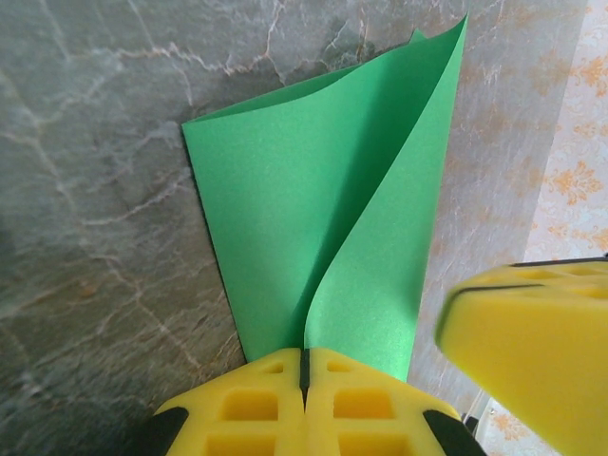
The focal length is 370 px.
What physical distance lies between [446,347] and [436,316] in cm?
12.9

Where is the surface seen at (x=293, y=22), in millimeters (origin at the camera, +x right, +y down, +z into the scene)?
(-1, -39, 70)

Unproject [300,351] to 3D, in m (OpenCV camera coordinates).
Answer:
(0.000, 0.029, 0.089)

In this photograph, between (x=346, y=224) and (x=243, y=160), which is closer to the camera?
(x=243, y=160)

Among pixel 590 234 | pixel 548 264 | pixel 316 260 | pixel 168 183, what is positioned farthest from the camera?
pixel 590 234

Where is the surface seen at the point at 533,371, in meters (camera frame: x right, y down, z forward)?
(0.046, 0.028, 0.072)

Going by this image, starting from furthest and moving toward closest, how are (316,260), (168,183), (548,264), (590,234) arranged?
(590,234)
(548,264)
(316,260)
(168,183)

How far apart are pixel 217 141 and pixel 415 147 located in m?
0.055

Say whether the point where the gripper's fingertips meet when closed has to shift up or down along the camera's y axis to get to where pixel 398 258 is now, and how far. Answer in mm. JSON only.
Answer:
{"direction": "up", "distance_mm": 26}

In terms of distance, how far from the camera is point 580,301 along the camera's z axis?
71 millimetres

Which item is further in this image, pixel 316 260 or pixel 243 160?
pixel 316 260

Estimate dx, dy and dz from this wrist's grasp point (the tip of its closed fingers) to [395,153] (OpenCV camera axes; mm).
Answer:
(23, -54, 0)

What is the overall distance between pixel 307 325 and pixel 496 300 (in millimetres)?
42

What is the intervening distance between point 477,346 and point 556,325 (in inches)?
0.61

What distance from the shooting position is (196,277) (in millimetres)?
66

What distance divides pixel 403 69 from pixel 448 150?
0.074 metres

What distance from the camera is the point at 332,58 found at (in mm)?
82

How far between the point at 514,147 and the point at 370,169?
22.8 cm

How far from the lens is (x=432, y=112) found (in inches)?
3.71

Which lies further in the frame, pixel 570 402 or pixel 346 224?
pixel 346 224

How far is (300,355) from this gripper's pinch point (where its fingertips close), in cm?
1.1

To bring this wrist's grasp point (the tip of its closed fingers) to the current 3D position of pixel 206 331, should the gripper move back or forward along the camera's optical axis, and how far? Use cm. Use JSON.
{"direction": "back", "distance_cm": 2.3}

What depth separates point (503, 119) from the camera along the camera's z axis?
0.221 meters

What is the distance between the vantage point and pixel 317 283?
9.0 centimetres

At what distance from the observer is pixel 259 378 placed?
0.074 metres

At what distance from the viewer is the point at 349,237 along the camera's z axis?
93mm

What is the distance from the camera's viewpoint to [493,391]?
76 mm
